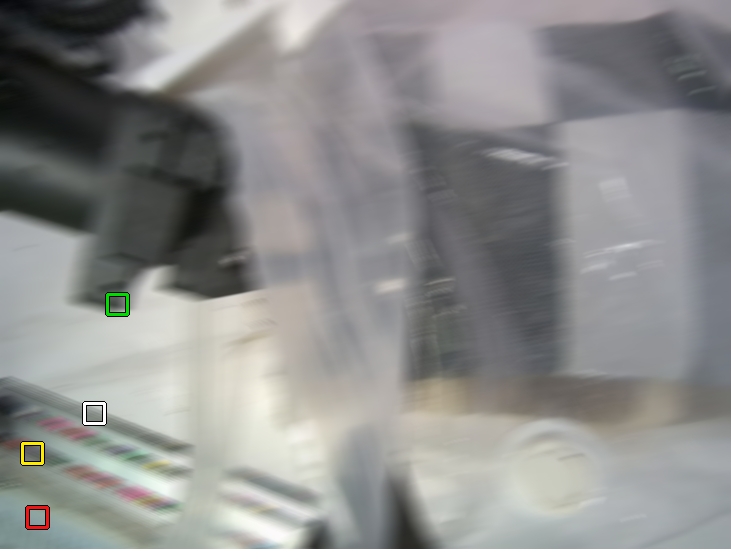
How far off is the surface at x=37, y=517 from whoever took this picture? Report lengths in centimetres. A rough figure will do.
31 cm
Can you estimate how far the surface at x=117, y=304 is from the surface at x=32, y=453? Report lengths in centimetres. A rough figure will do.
37 cm
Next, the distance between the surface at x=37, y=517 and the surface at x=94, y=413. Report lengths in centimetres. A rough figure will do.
11 cm
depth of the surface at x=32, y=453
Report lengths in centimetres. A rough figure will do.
32 cm
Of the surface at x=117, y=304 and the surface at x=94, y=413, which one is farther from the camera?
The surface at x=94, y=413
